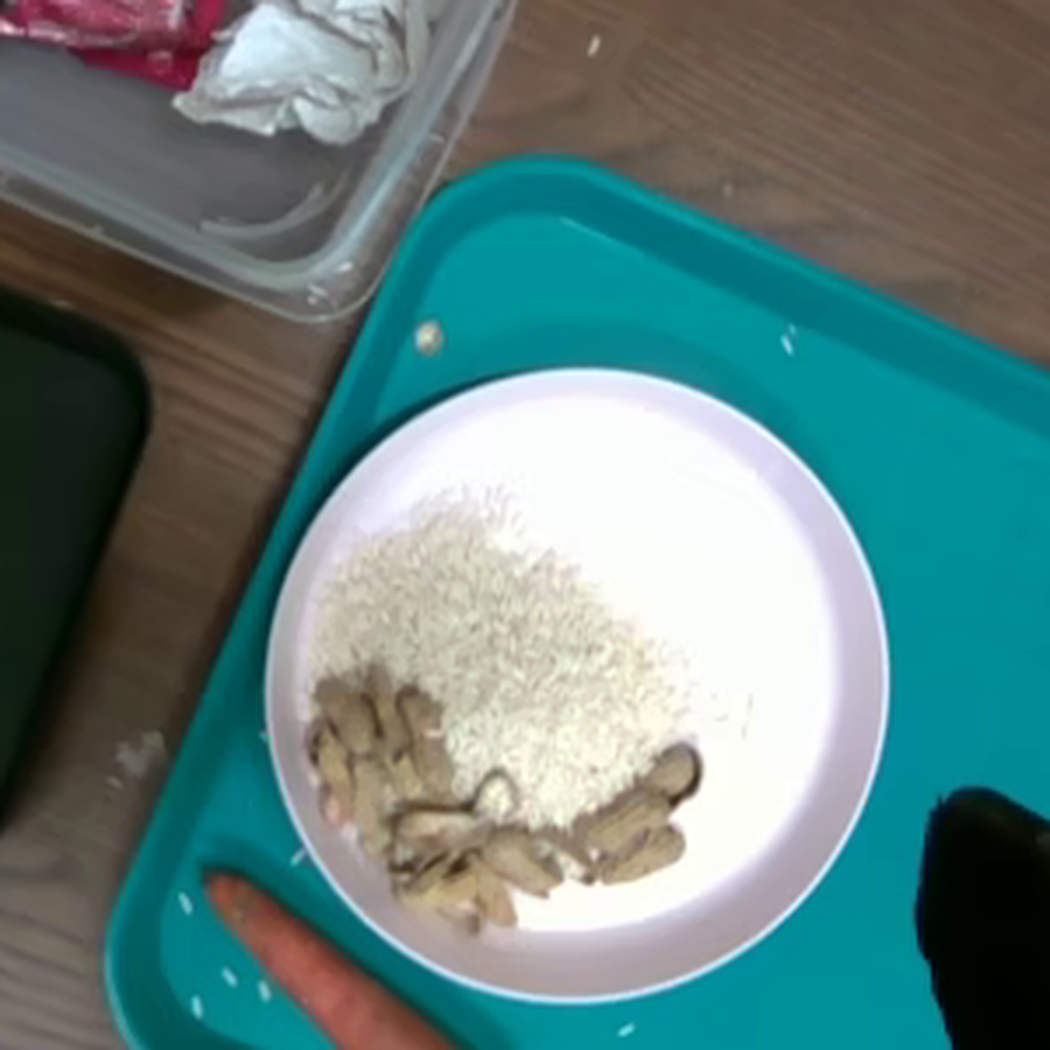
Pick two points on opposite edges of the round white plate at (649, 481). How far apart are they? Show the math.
Physical size: about 18.6 cm
Edge pixels: (267, 686), (887, 686)
Size in pixels = 887 - 267 = 620 px
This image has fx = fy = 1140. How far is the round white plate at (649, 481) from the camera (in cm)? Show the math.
Distance = focal length * physical size / size in pixels = 1140 * 18.6 / 620 = 34.2 cm
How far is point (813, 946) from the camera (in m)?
0.360
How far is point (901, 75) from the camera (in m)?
0.370
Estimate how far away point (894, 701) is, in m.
0.363
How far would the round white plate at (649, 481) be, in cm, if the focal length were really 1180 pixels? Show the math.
Distance = focal length * physical size / size in pixels = 1180 * 18.6 / 620 = 35.4 cm
